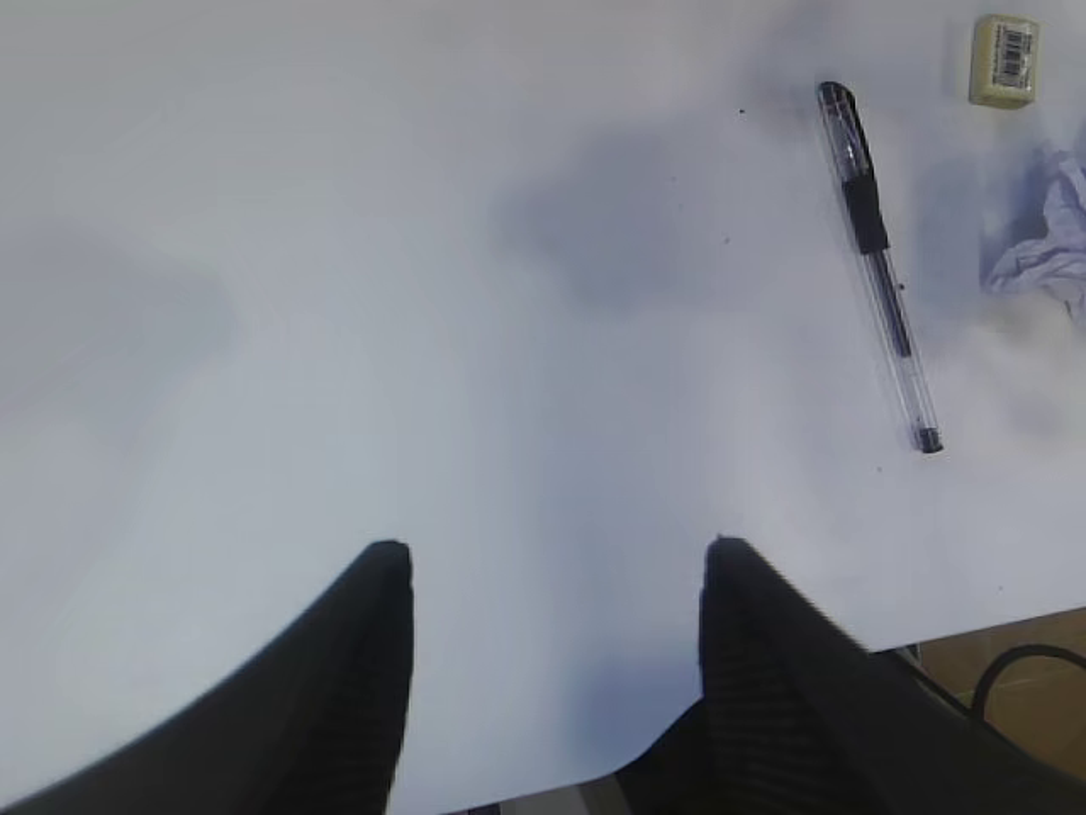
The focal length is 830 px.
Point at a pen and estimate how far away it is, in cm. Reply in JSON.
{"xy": [835, 97], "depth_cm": 32.7}
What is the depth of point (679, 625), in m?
0.33
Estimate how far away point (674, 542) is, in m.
0.32
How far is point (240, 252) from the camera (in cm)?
29.9
